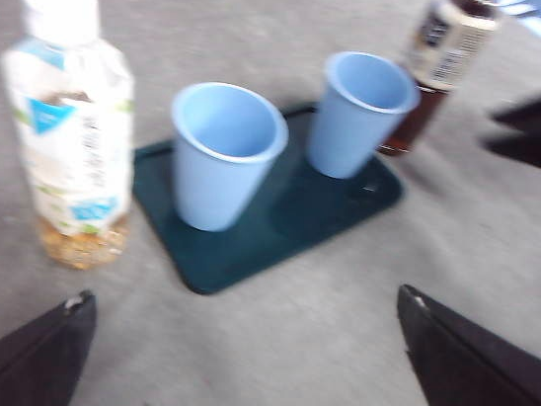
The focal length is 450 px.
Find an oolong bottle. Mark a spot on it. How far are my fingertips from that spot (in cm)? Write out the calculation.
Where the fingertips would meet: pixel (251, 300), depth ~ 12.3 cm
Oolong bottle: pixel (74, 123), depth ~ 23.2 cm
Forward = object depth - fingertip depth = 23.2 - 12.3 = 10.9 cm
Right of the fingertips ~ -9.1 cm
Down from the fingertips ~ -6.5 cm
Straight-line distance = sqrt(forward**2 + right**2 + down**2) = sqrt(10.9**2 + (-9.1)**2 + (-6.5)**2) = 15.6 cm
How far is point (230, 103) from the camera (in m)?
0.365
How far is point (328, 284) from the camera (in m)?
0.399
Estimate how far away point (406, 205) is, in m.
0.485
